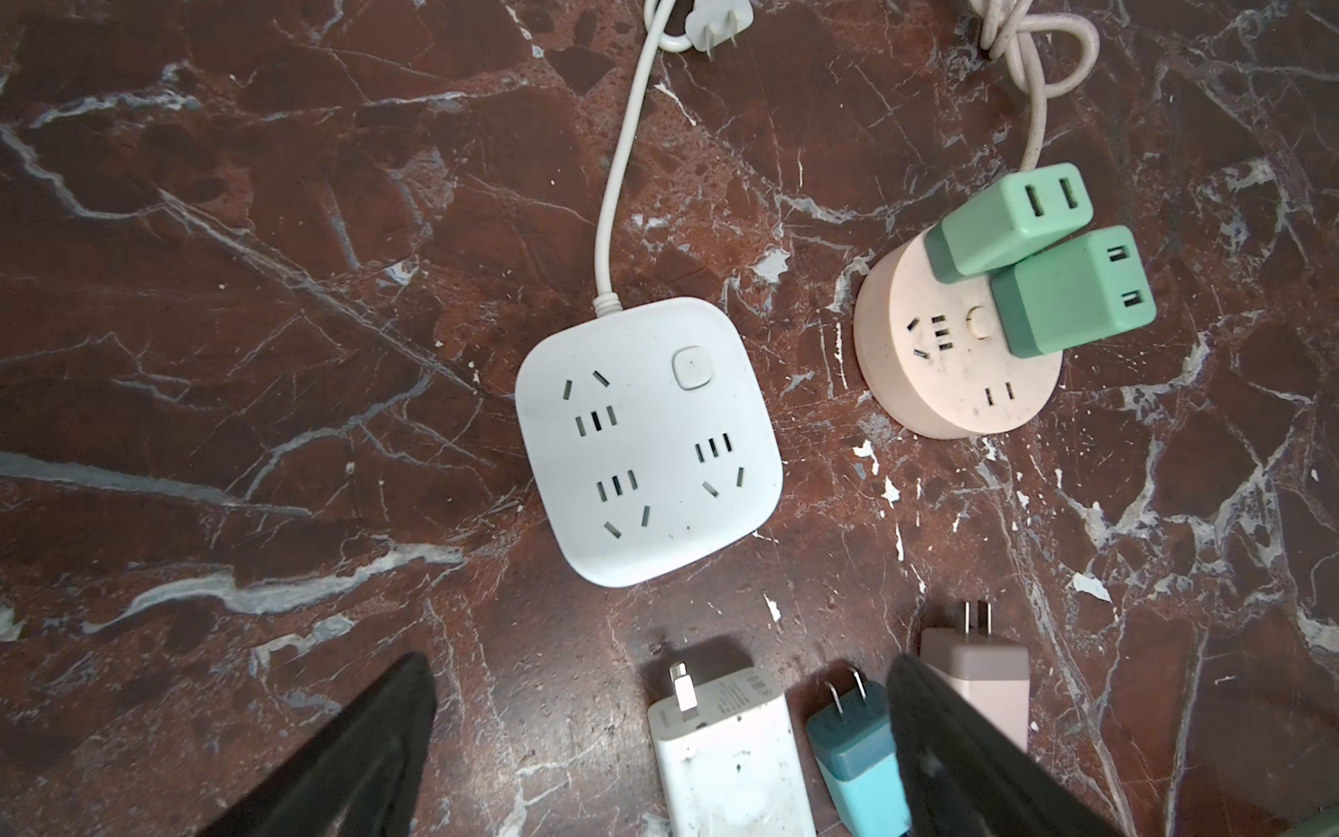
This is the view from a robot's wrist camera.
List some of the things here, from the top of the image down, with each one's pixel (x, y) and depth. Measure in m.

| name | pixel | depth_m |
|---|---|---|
| green charger | [1022, 214] | 0.184 |
| green charger | [1091, 287] | 0.192 |
| white power adapter | [936, 355] | 0.221 |
| white square power strip | [651, 448] | 0.187 |
| white power adapter | [990, 671] | 0.212 |
| teal charger | [852, 743] | 0.196 |
| white power adapter | [726, 750] | 0.179 |

